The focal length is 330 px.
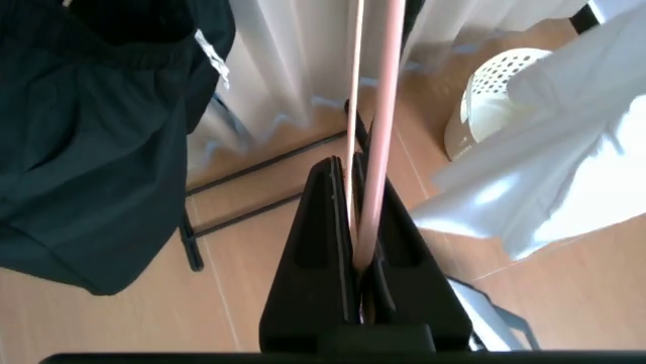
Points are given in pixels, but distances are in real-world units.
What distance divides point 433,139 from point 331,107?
1.349 ft

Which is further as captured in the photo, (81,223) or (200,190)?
(200,190)

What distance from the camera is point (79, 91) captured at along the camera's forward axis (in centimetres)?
29.3

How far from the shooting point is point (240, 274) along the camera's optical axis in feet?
3.943

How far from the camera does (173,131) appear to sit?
47.2cm

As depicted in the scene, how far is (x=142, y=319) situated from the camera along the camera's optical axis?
1.186 m

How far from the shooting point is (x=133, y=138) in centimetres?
35.5

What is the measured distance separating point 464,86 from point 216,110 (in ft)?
3.104

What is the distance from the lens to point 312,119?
1.307 metres

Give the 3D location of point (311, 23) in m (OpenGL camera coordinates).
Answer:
(-0.022, 0.402, -0.847)

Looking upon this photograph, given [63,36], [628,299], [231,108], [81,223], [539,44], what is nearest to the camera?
[63,36]

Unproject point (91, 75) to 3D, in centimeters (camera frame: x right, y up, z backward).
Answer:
(-20.8, 9.6, -29.9)

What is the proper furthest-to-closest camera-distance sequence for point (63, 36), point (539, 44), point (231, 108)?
point (539, 44) > point (231, 108) > point (63, 36)

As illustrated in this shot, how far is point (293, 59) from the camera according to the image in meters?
0.888

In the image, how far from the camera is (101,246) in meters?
0.403

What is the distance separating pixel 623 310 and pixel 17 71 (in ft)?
5.287

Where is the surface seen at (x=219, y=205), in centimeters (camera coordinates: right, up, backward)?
(-38.0, -9.5, -125.4)

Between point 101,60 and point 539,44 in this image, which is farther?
point 539,44

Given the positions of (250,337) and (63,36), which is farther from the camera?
(250,337)

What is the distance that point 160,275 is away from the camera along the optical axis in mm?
1216

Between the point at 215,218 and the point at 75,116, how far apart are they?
0.985 meters

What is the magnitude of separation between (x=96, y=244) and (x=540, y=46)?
1590 mm

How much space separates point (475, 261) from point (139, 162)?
1128 millimetres
